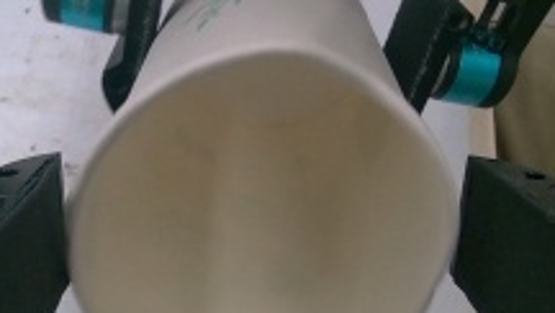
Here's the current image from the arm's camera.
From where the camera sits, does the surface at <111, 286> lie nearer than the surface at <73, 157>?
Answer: Yes.
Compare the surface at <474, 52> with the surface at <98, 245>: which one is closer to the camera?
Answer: The surface at <98, 245>.
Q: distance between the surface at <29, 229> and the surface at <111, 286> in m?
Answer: 0.018m.
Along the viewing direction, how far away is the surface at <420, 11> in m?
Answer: 0.128m.
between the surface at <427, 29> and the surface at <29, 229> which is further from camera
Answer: The surface at <427, 29>.
